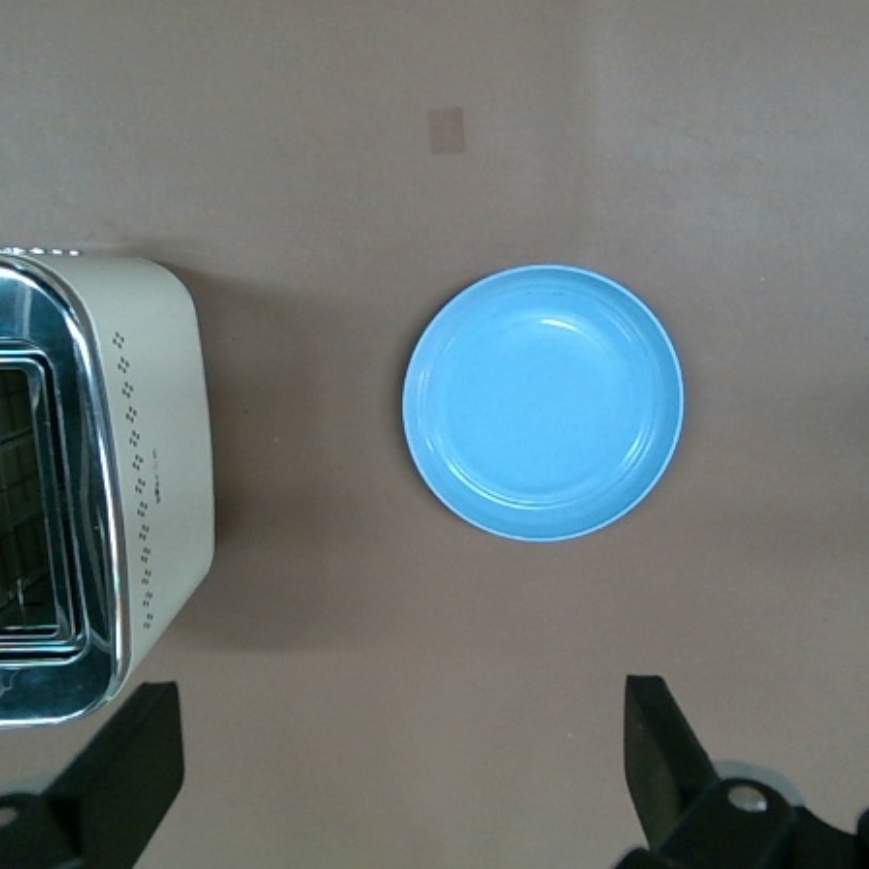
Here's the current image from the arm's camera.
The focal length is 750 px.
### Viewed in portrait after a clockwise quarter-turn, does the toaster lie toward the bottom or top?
top

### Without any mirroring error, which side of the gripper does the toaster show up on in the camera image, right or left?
left

